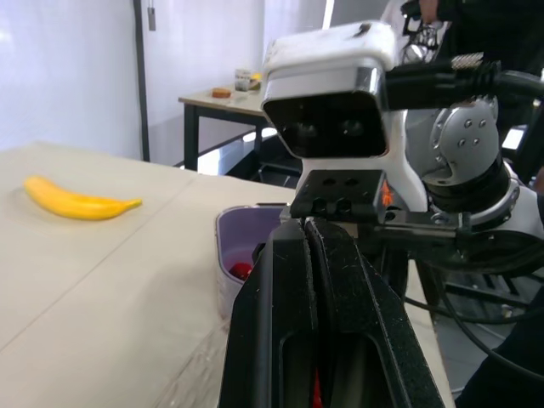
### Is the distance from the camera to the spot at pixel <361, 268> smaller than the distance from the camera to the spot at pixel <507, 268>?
Yes

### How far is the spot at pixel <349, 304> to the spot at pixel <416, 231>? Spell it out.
Eight centimetres

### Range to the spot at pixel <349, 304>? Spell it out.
Six centimetres

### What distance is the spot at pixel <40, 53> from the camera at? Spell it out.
Eighty-two centimetres

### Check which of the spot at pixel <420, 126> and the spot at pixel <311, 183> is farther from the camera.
The spot at pixel <420, 126>

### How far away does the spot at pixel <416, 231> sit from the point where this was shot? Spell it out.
Thirteen centimetres

